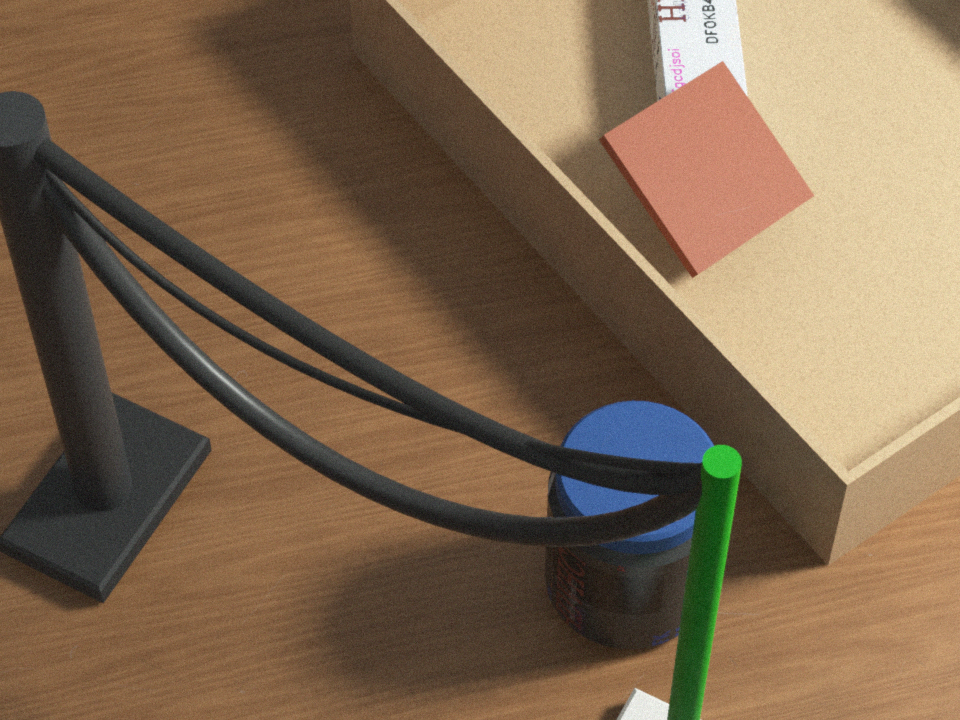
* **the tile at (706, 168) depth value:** 1.24 metres
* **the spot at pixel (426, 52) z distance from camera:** 1.26 metres
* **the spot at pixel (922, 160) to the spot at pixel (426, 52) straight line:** 0.27 metres
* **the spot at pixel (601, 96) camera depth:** 1.33 metres
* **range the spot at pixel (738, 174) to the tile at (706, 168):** 0.02 metres
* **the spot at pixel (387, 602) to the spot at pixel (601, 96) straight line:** 0.33 metres
